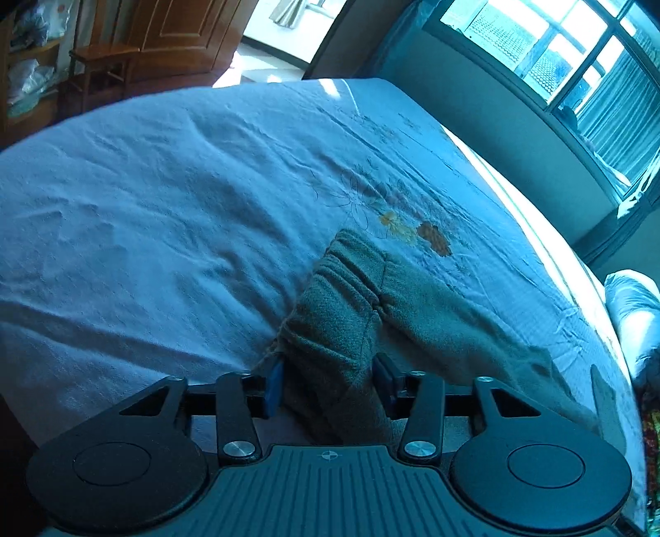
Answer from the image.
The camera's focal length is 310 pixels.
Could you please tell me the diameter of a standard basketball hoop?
About 45.7 cm (18 inches).

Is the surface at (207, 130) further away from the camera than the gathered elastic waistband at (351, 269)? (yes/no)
yes

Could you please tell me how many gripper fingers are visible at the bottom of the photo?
There are two gripper fingers visible.

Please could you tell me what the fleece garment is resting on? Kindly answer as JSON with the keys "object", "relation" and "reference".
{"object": "fleece garment", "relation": "on", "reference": "bed"}

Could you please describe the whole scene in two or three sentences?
A black two-fingered gripper is held over a bed with a light blue sheet, where a grey-green fleece garment is lying. Sunlight comes in through a window with blue curtains at the upper right. A wooden chair, a wooden door and shelves holding plastic bags can be seen in the background.

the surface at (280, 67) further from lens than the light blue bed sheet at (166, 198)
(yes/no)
yes

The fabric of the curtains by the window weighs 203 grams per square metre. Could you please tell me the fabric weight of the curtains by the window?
The curtain fabric weighs 203 grams per square metre.

